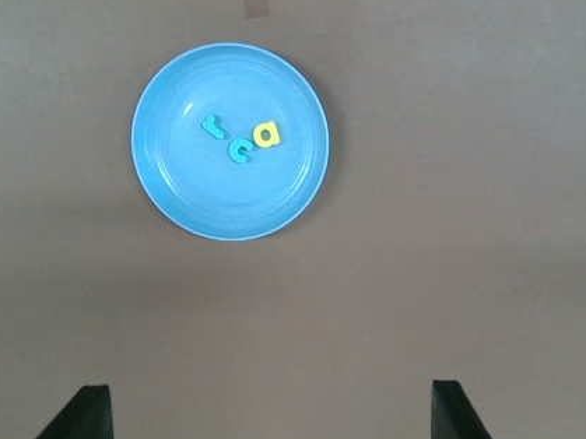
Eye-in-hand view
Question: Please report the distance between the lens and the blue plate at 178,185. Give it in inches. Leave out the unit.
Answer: 22

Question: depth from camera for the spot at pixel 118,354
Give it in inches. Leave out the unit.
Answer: 24

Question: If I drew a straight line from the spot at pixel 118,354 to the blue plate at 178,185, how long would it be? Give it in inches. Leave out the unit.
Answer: 8

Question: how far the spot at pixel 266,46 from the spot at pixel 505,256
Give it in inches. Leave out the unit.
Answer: 13

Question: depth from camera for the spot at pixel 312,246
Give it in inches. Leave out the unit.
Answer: 23

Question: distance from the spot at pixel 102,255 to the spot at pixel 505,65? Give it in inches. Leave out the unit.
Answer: 18

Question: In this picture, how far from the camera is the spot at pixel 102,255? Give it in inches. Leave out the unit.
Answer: 23

